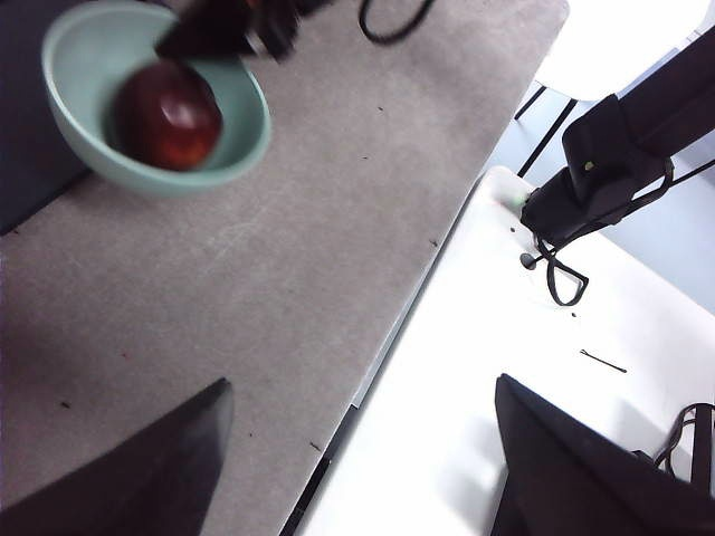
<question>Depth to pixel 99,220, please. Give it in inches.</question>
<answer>14.2 in</answer>
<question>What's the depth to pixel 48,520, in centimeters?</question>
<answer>6.8 cm</answer>
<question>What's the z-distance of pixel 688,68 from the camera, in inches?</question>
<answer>14.8 in</answer>
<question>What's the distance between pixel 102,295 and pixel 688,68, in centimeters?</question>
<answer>44.9 cm</answer>
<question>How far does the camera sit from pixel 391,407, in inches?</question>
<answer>15.4 in</answer>
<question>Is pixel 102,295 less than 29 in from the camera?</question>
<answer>Yes</answer>
